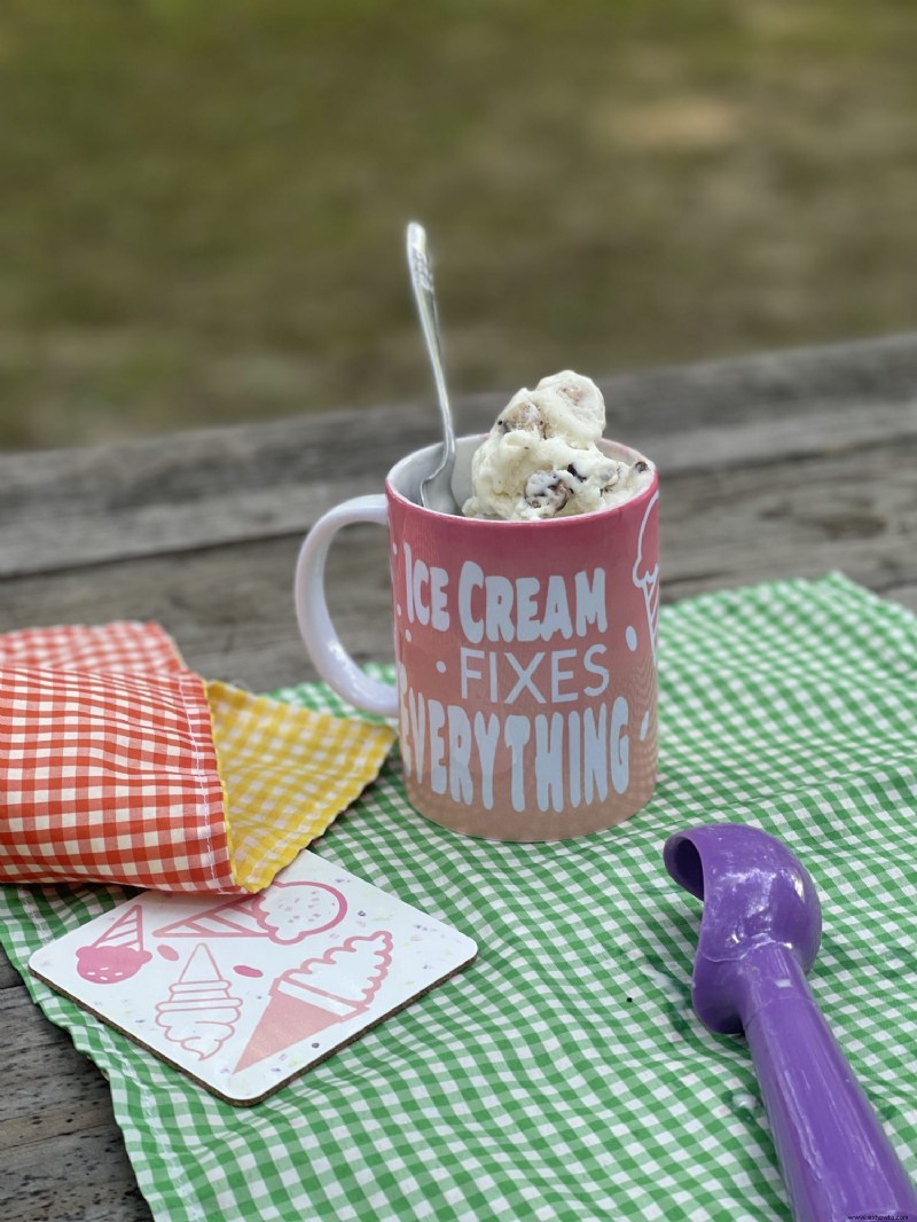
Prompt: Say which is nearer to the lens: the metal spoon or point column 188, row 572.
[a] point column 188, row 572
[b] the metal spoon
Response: b

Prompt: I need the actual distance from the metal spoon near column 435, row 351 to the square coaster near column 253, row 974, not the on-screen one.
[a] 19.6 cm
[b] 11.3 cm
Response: a

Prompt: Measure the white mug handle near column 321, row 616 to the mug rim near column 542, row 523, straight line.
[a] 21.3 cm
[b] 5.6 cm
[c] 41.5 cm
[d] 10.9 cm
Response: d

